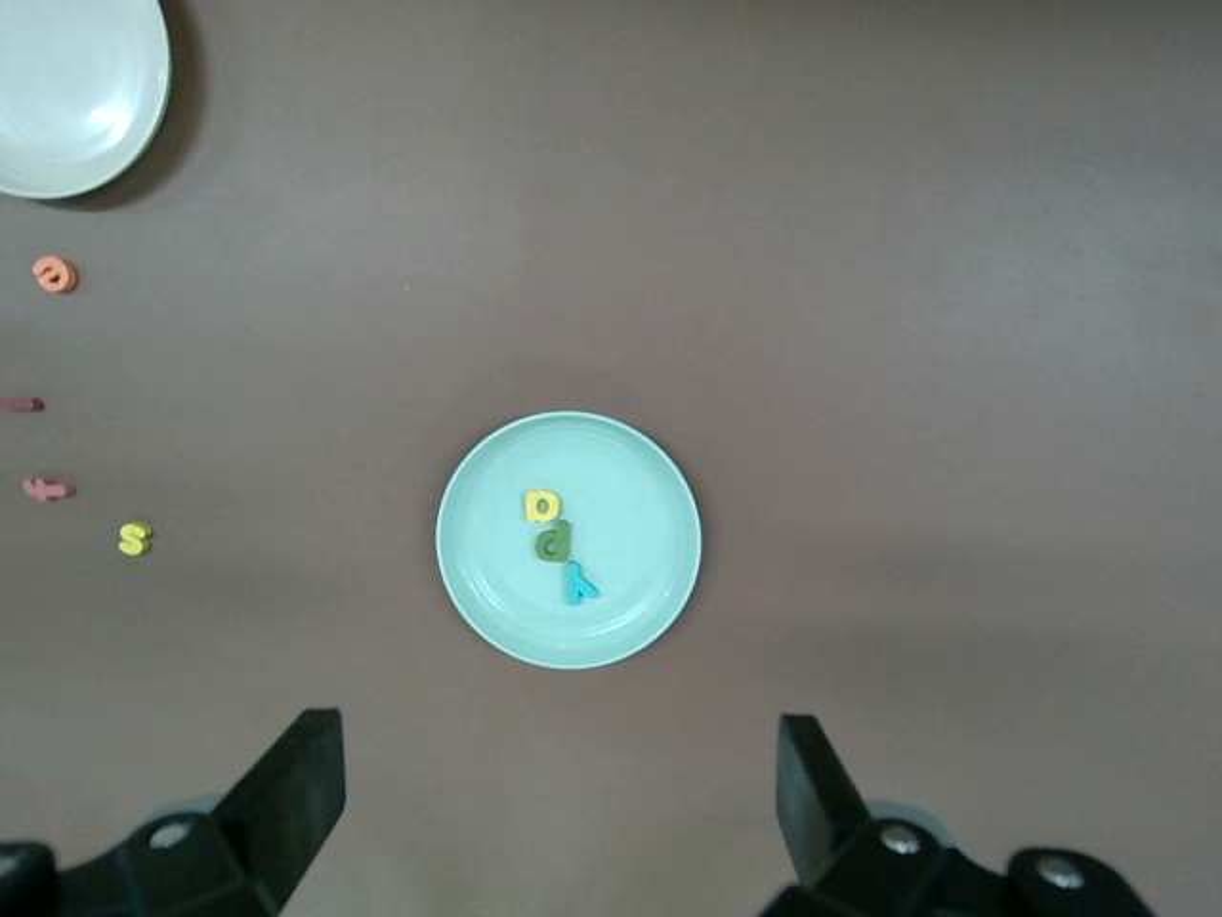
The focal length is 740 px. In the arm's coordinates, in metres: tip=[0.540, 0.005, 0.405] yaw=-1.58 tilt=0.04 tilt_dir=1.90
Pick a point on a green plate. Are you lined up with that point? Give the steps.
Green plate: pixel (640, 501)
Spot straight below the gripper: (616, 471)
Offset right in the picture ≈ 0.017 m
Offset up in the picture ≈ -0.023 m
Picture right, in the arm's axes = (cos(yaw), sin(yaw)) = (cos(-1.58), sin(-1.58)) = (-0.009, -1.000)
Picture up, in the arm's axes = (-sin(yaw), cos(yaw)) = (1.000, -0.009)
Move = offset right × picture right + offset up × picture up = 0.017 × (-0.009, -1.000) + (-0.023) × (1.000, -0.009) = (-0.023, -0.017) m
Target = tip + move = (0.540, 0.005) + (-0.023, -0.017) = (0.517, -0.012) m
Distance to move = √((-0.023)² + (-0.017)²) = 0.029 m
Lined up (within 0.02 m)? 0.029 ≥ 0.02, so no
